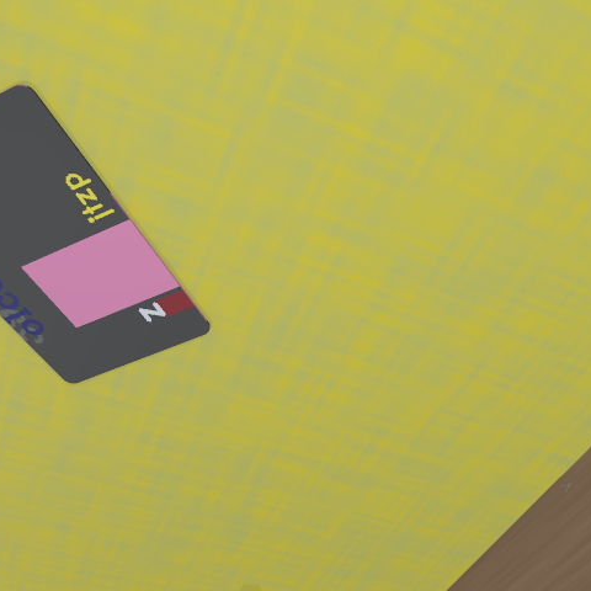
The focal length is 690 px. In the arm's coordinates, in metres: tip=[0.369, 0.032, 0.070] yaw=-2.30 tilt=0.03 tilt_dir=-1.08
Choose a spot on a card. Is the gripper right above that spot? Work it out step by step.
Card: pixel (56, 243)
Spot straight below the gripper: (283, 150)
Gap right in the image ≈ -0.063 m
Gap up in the image ≈ -0.027 m
Image right, in the arm's axes = (cos(yaw), sin(yaw)) = (cos(-2.30), sin(-2.30)) = (-0.666, -0.746)
Image up, in the arm's axes = (-sin(yaw), cos(yaw)) = (0.746, -0.666)
Move = gap right * image right + gap up * image up = -0.063 * (-0.666, -0.746) + (-0.027) * (0.746, -0.666) = (0.022, 0.065) m
New position = tip + move = (0.369, 0.032) + (0.022, 0.065) = (0.391, 0.097) m
Distance to move = sqrt(0.022^2 + 0.065^2) = 0.069 m
Lined up (within 0.02 m)? 0.069 >= 0.02, so no
